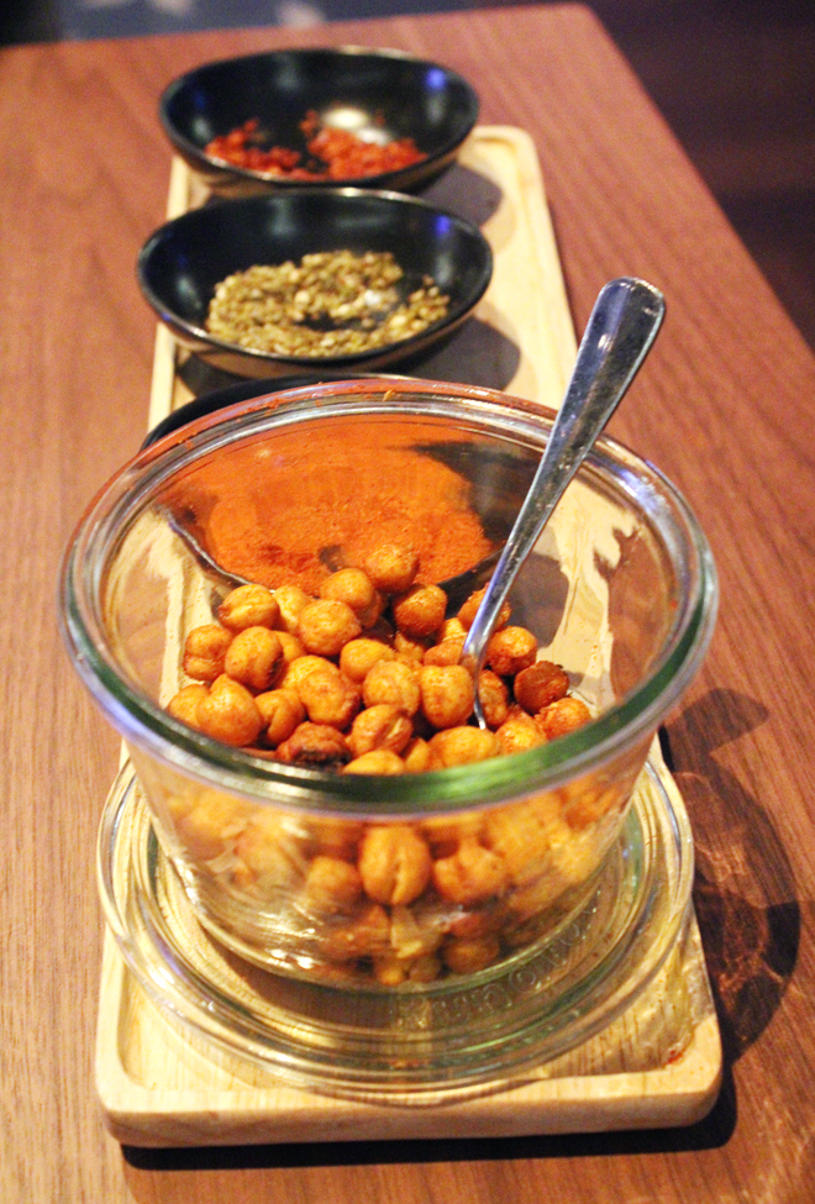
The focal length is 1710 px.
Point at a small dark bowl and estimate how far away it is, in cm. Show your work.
Location: (300, 235)
Opposite edges: (140, 277), (490, 252)
Span in pixels = √((490 − 140)² + (277 − 252)²) = 351 px
Actual span ≈ 10.0 cm
Distance from the camera = focal length × actual span / span in pixels = 1710 × 10.0 / 351 = 48.7 cm
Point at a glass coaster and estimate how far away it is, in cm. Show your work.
Location: (410, 1019)
Opposite edges: (138, 979), (662, 965)
Span in pixels = √((662 − 138)² + (979 − 965)²) = 524 px
Actual span ≈ 9.2 cm
Distance from the camera = focal length × actual span / span in pixels = 1710 × 9.2 / 524 = 30.0 cm
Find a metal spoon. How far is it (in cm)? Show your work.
Location: (572, 436)
Opposite edges: (476, 714), (642, 280)
Span in pixels = √((642 − 476)² + (714 − 280)²) = 465 px
Actual span ≈ 8.8 cm
Distance from the camera = focal length × actual span / span in pixels = 1710 × 8.8 / 465 = 32.4 cm
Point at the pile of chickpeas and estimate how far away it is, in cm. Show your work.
Location: (383, 723)
Opposite edges: (261, 585), (505, 952)
Span in pixels = √((505 − 261)² + (952 − 585)²) = 441 px
Actual span ≈ 7.8 cm
Distance from the camera = focal length × actual span / span in pixels = 1710 × 7.8 / 441 = 30.2 cm
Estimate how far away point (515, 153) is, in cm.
57.2
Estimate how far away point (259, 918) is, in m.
0.296
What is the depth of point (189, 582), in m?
0.340
